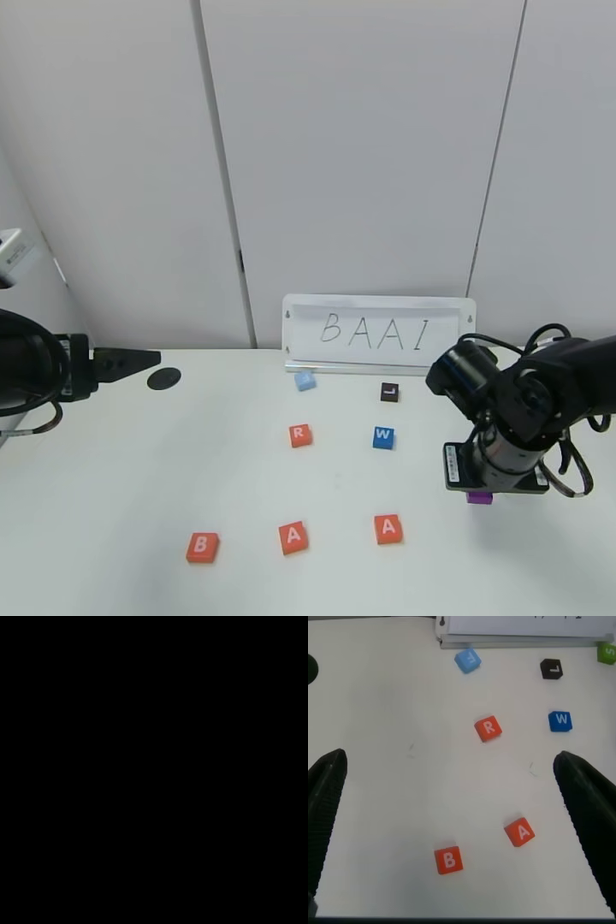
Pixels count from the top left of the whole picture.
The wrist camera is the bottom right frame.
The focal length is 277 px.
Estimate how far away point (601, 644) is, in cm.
49.8
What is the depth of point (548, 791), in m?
0.413
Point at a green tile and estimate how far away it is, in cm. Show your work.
Location: (607, 653)
Opposite edges: (607, 642), (607, 664)
Size in the image = 664 - 642 = 22 px
Real size ≈ 3.8 cm
Depth = focal length * real size / size in the image = 277 * 3.8 / 22 = 47.8 cm
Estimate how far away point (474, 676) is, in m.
0.440
